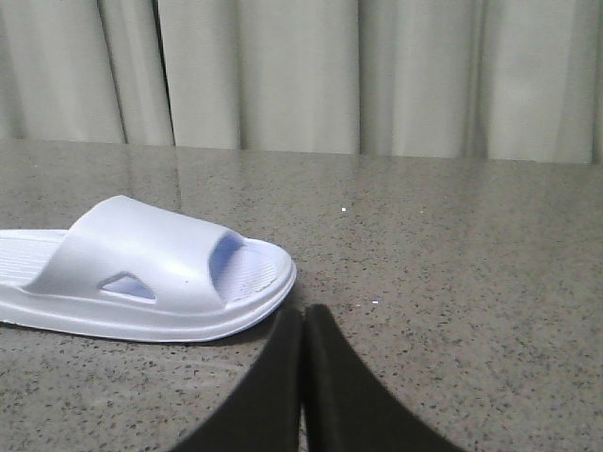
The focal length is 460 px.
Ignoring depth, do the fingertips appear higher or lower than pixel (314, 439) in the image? Higher.
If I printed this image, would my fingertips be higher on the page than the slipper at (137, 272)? No.
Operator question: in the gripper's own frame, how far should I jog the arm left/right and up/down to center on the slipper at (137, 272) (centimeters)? 8.9 cm left; 4.5 cm down.
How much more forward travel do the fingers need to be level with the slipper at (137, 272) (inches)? 5.0 in.
